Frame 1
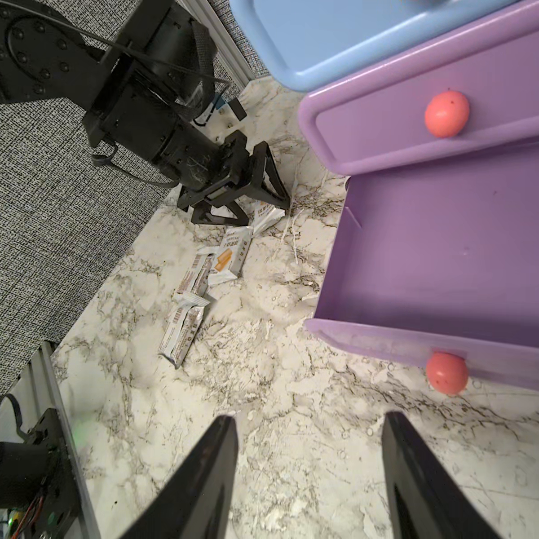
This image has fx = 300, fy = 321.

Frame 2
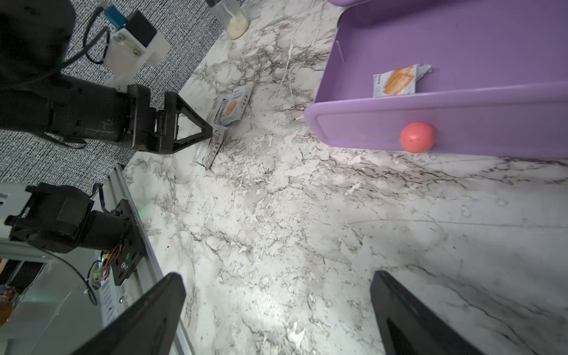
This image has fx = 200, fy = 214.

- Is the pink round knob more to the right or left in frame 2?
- Right
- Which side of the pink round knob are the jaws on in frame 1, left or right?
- Left
